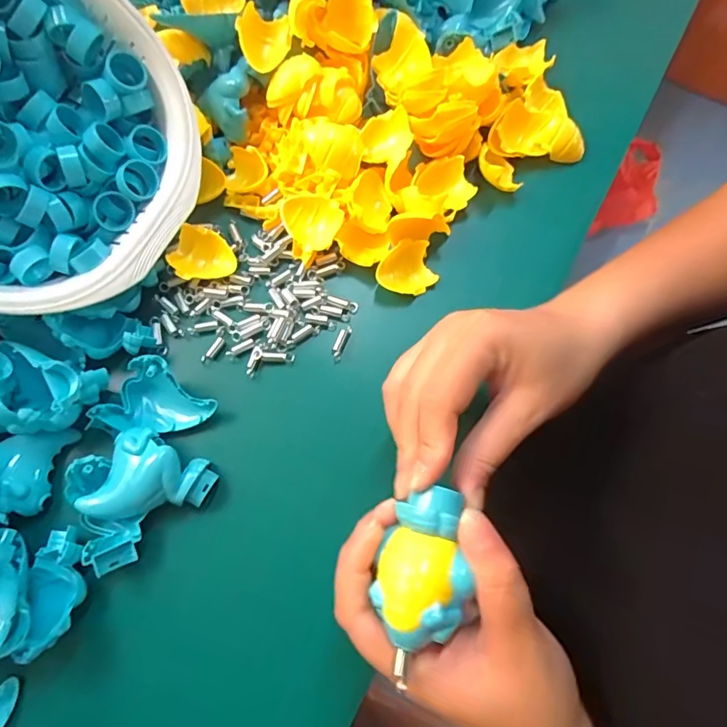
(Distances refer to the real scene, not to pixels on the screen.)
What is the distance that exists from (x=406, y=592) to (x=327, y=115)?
0.32 metres

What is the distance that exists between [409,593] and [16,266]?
0.30 m

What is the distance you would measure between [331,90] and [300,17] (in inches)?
1.99

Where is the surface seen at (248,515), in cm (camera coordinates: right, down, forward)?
(-7.7, 10.0, 32.1)

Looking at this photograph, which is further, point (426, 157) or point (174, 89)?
point (426, 157)

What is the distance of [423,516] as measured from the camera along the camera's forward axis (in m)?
0.22

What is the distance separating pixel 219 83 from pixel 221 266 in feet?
0.46

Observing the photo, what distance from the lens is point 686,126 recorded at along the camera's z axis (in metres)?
1.34

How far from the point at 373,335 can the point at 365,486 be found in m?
0.11

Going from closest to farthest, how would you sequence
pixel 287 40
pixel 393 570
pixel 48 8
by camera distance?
pixel 393 570 < pixel 48 8 < pixel 287 40

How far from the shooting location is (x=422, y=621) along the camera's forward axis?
0.21 metres

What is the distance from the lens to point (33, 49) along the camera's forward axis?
0.28 metres

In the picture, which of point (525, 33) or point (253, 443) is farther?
point (525, 33)

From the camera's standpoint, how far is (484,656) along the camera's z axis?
0.22 m

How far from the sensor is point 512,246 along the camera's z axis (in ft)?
1.38

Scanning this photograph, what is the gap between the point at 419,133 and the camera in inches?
13.84

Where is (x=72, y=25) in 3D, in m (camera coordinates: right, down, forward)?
(-0.179, -0.208, 0.281)

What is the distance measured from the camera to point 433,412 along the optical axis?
0.756 feet

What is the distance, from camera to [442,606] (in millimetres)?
210

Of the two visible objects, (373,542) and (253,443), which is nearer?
(373,542)

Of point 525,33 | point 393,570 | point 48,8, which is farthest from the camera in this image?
point 525,33

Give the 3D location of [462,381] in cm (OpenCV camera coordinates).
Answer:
(4.6, 0.8, 23.0)

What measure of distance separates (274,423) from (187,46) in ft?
0.93
